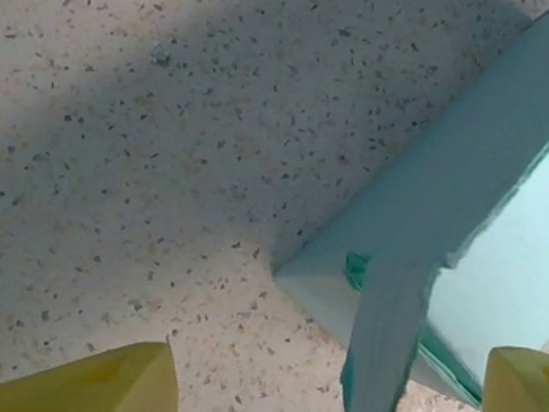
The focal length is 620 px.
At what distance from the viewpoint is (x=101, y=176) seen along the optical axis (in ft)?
0.733

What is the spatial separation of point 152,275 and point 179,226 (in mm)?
19

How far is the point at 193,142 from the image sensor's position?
0.229 m

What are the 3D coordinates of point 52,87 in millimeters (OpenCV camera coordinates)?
(-80, -43, 226)

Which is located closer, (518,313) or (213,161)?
(518,313)

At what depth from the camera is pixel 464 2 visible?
0.249 metres

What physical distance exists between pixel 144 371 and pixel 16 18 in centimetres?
18.7

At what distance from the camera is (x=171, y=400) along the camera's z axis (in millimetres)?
96

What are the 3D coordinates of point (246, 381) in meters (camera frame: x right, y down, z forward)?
(-0.009, 0.060, 0.219)

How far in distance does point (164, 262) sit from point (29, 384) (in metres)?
0.141

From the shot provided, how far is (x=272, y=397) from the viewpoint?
220 millimetres

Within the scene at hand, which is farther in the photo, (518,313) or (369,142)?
(369,142)

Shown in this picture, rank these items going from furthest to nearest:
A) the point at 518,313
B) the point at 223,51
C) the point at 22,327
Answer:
the point at 223,51 > the point at 22,327 > the point at 518,313

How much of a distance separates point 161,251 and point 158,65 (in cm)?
6.9

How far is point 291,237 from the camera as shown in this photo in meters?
0.228

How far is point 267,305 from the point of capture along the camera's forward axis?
0.224 meters

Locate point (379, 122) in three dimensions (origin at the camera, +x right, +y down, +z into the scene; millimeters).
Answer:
(41, -33, 238)

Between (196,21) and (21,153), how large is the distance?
0.080 metres

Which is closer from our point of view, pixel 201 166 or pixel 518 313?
pixel 518 313

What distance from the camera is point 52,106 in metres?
0.225

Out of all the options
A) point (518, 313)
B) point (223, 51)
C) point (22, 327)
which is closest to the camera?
point (518, 313)

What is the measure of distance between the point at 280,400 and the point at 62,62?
5.67 inches

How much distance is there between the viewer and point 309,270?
7.49 inches
